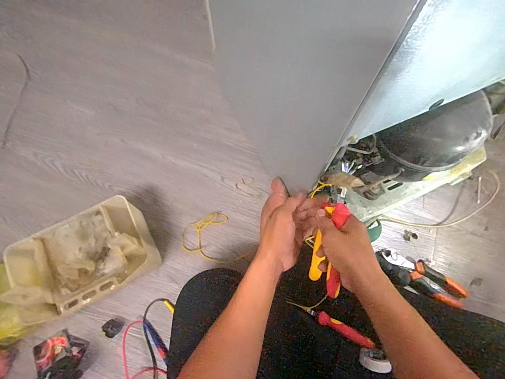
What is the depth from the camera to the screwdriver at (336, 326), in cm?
47.8
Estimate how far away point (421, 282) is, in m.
0.515
